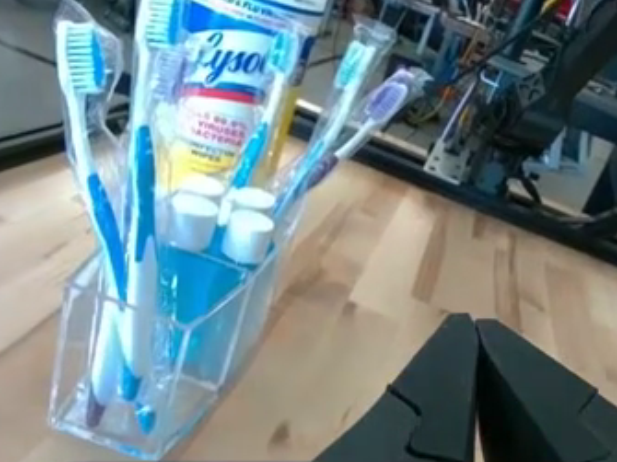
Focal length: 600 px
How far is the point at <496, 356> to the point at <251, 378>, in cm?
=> Straight line: 26.4 cm.
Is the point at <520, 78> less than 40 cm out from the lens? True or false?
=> False.
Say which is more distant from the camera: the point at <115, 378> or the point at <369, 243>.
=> Probably the point at <369, 243>.
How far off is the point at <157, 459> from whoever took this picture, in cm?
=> I'd say 27.6 cm.
